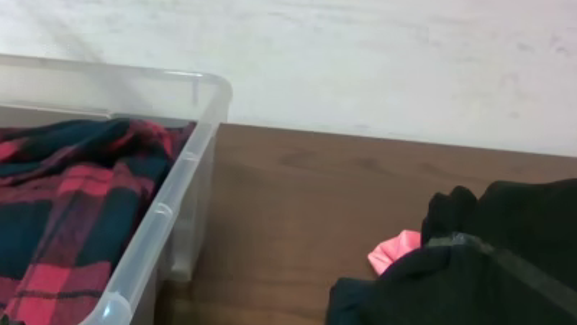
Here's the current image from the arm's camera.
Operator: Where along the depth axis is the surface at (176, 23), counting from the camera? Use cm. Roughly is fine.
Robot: 58 centimetres
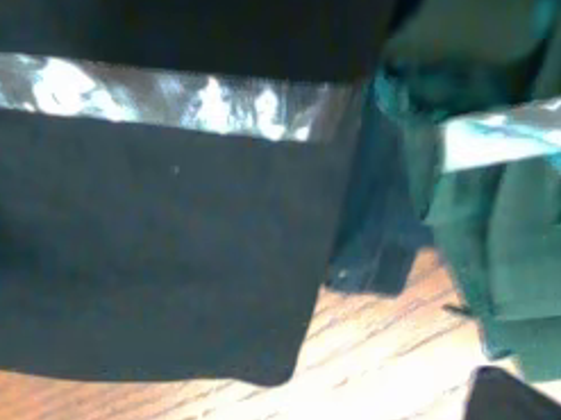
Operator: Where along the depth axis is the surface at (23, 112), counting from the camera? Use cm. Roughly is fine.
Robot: 15 centimetres
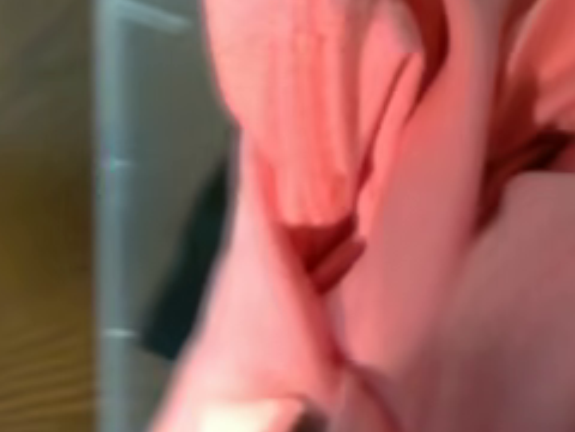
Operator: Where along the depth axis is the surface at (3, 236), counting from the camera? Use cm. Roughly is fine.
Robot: 57 centimetres
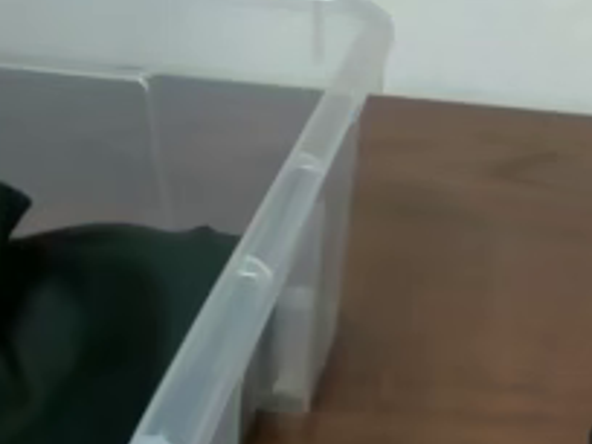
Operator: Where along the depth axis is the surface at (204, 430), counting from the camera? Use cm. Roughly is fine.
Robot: 17 centimetres
